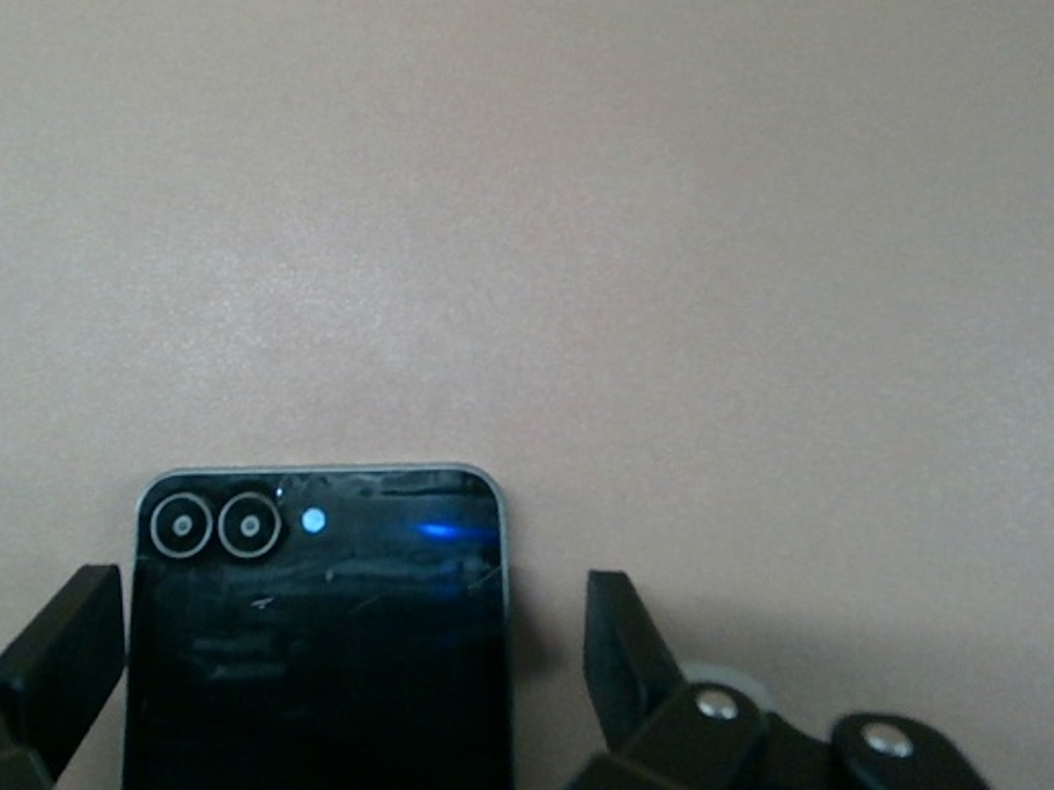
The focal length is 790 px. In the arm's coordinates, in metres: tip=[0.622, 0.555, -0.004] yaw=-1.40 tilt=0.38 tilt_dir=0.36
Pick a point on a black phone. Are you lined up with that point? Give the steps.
Black phone: at (319, 611)
Spot straight below the gripper: (361, 590)
Gap right in the picture ≈ -0.006 m
Gap up in the picture ≈ -0.002 m
Picture right, in the arm's axes = (cos(yaw), sin(yaw)) = (cos(-1.40), sin(-1.40)) = (0.170, -0.985)
Picture up, in the arm's axes = (-sin(yaw), cos(yaw)) = (0.985, 0.170)
Move = gap right * picture right + gap up * picture up = -0.006 * (0.170, -0.985) + (-0.002) * (0.985, 0.170) = (-0.003, 0.006) m
New position = tip + move = (0.622, 0.555) + (-0.003, 0.006) = (0.619, 0.561) m
Distance to move = sqrt((-0.003)^2 + 0.006^2) = 0.007 m
Lined up (within 0.02 m)? 0.007 < 0.02, so yes
